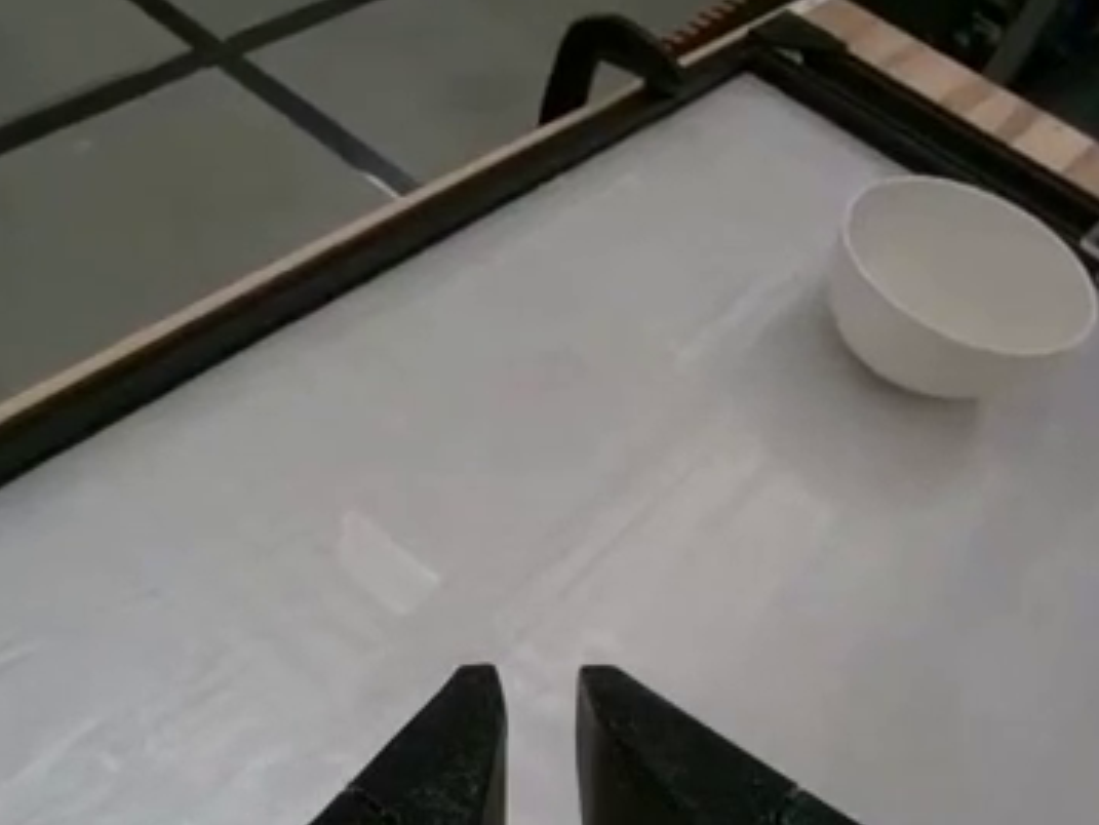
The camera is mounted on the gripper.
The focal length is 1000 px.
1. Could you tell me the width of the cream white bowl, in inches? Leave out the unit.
6.1
